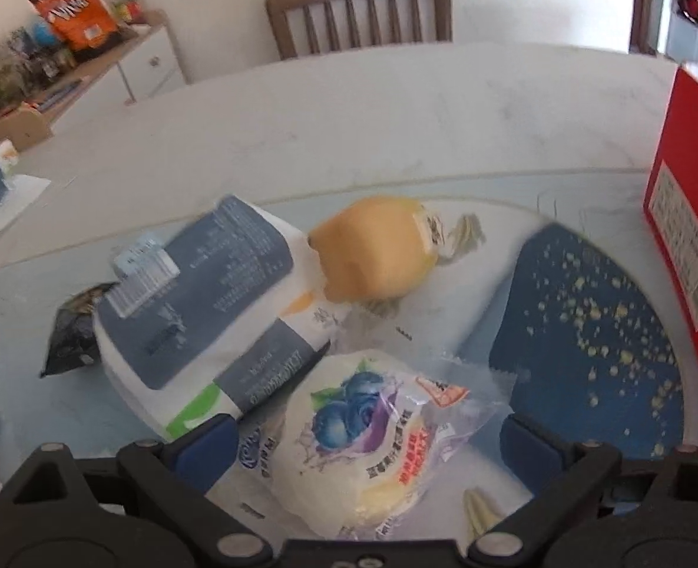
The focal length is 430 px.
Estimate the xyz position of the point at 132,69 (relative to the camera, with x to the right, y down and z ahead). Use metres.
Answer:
(-0.498, -0.498, 0.833)

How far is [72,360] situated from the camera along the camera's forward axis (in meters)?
0.22

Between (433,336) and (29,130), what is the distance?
0.74 metres

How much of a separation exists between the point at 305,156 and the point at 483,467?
26.8 cm

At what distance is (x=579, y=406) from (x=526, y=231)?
0.12 m

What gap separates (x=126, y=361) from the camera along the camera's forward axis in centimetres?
16.4

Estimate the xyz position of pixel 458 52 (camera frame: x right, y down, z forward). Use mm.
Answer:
(124, -274, 455)

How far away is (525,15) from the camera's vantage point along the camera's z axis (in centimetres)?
96.1

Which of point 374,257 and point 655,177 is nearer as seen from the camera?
point 374,257

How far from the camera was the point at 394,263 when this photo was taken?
185mm

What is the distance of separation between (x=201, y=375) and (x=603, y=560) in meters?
0.17

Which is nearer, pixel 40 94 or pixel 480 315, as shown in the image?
pixel 480 315

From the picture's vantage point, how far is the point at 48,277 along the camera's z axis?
31.1 cm

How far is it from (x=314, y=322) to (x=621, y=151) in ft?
0.92

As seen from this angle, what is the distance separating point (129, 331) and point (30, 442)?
0.453ft

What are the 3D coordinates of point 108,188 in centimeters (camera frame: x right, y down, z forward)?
(-23.9, -9.8, 38.4)

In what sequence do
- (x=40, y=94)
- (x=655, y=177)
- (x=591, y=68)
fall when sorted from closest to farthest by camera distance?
(x=655, y=177) → (x=591, y=68) → (x=40, y=94)

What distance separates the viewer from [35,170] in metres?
0.49

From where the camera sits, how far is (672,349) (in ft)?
0.59

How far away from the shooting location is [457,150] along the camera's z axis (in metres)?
0.32

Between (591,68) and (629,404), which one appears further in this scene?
(591,68)

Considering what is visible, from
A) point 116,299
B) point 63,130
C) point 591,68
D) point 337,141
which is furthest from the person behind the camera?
point 63,130

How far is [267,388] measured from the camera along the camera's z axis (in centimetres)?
19.1
